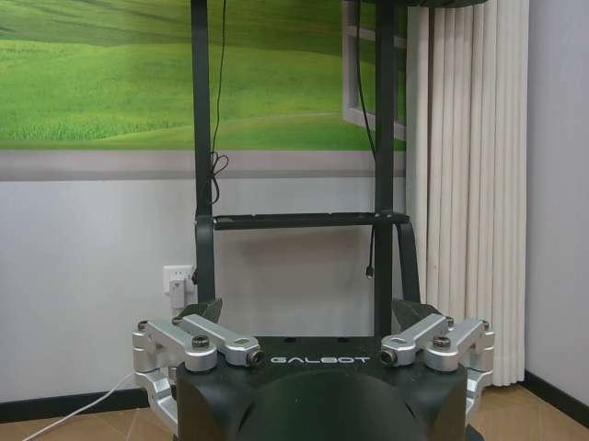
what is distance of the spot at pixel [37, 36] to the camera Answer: It's roughly 37.5 inches from the lens.
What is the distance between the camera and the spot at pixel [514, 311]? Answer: Its depth is about 44.1 inches.
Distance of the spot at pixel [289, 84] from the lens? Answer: Roughly 42.8 inches from the viewpoint.
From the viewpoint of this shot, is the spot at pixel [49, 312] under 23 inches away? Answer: Nope.
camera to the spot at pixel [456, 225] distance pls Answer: Somewhere near 41.9 inches.
